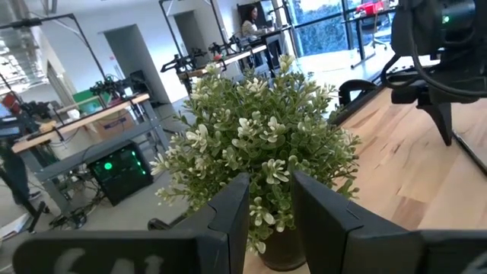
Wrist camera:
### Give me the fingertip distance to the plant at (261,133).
0.075 m

